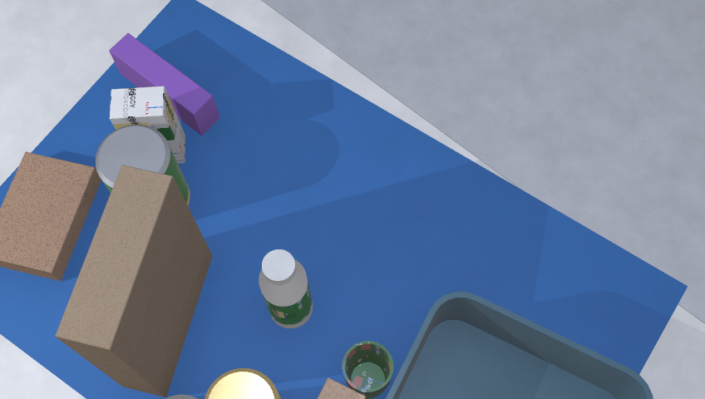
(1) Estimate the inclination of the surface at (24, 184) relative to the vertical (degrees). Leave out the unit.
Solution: 90
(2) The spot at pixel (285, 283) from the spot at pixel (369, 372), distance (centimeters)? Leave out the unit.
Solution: 15.1
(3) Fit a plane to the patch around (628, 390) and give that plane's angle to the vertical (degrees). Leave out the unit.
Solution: 0
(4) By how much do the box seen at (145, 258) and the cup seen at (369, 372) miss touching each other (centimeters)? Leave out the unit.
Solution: 16.8
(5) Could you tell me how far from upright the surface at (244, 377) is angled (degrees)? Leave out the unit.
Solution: 90
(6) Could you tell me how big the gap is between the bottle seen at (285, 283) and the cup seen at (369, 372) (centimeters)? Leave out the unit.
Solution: 6.3
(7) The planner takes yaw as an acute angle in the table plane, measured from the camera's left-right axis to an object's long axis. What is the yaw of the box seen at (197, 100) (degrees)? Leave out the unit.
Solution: 39
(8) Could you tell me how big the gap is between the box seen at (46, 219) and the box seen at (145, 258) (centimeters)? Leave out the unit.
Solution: 10.2
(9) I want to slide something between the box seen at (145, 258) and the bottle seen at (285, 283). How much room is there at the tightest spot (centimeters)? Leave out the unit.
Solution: 7.4
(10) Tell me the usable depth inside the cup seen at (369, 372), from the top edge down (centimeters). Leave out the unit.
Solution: 5.9
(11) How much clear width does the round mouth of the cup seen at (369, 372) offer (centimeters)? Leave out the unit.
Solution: 4.3
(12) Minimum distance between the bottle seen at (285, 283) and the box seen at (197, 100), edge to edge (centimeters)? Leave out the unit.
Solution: 20.6
